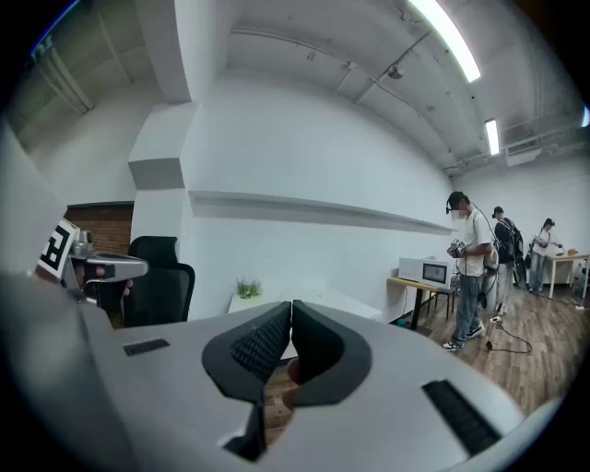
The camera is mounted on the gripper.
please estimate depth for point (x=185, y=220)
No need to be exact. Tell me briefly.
Point (x=185, y=220) has a depth from the camera of 78 centimeters.

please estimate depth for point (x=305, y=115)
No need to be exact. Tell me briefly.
Point (x=305, y=115) has a depth from the camera of 112 centimeters.

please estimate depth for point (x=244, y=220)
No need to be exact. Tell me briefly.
Point (x=244, y=220) has a depth from the camera of 103 centimeters.

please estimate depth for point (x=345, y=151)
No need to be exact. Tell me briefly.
Point (x=345, y=151) has a depth from the camera of 123 centimeters.

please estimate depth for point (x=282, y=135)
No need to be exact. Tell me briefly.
Point (x=282, y=135) has a depth from the camera of 102 centimeters.

